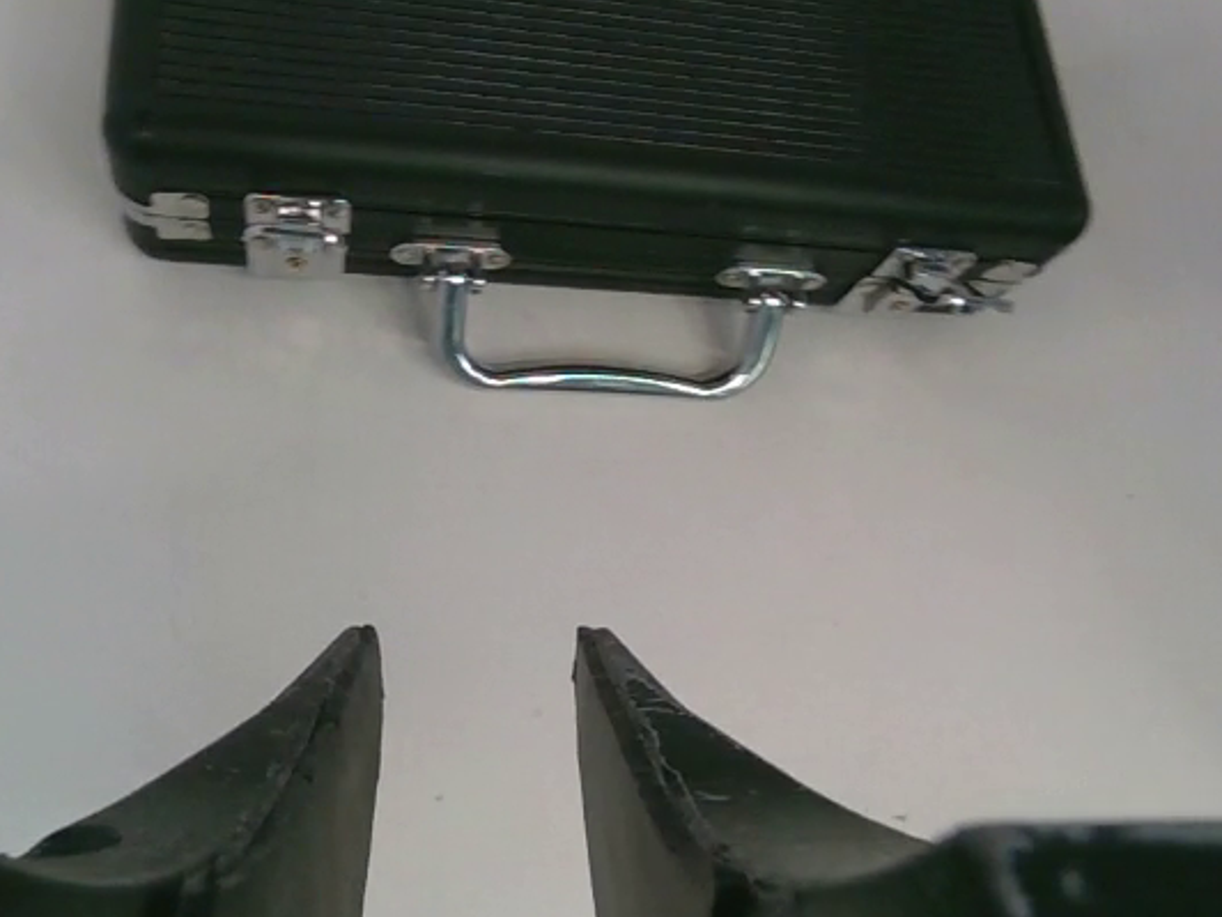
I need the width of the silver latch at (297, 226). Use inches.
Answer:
1.2
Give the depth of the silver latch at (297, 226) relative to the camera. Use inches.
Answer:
11.3
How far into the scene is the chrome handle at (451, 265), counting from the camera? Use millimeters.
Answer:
303
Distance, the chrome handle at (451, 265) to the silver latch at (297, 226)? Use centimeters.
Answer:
4.8
